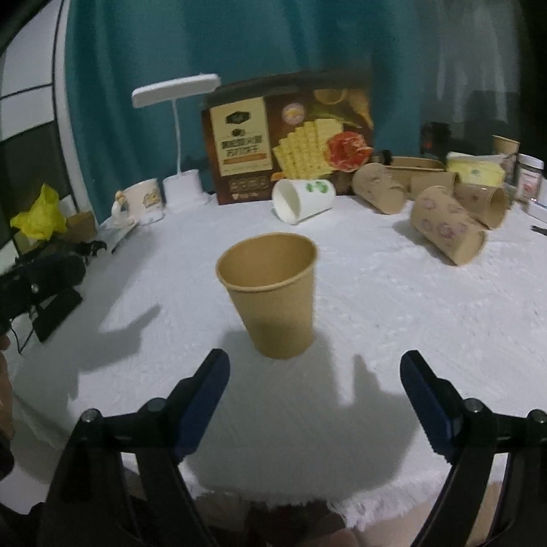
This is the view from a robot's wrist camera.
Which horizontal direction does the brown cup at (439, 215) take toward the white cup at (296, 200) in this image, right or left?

Left

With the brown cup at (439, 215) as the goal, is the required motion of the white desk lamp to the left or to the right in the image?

Right

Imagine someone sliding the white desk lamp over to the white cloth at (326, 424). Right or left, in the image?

Right

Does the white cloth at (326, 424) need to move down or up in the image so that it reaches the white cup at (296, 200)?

Up

